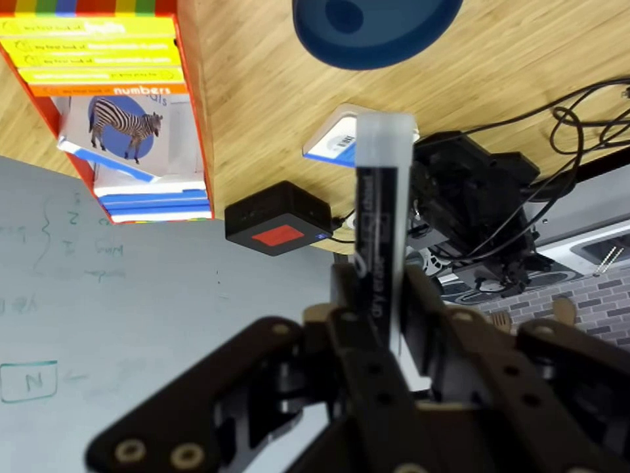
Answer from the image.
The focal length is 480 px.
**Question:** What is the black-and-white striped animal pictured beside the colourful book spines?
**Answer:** A zebra.

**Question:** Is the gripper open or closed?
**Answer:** Closed on an object.

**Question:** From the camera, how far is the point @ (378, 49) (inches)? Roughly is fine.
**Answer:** About 11 in.

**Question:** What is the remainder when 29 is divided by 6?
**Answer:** The remainder is 5.

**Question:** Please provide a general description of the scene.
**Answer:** The photo shows a light wooden surface holding a box of small colourful books, a blue round object, a black box with a red label and some black equipment with cables. A pale board with faint handwriting is visible on one side, and a grey brick pattern with kitchen-style items appears on the other. Dark gripper parts occupy the foreground.

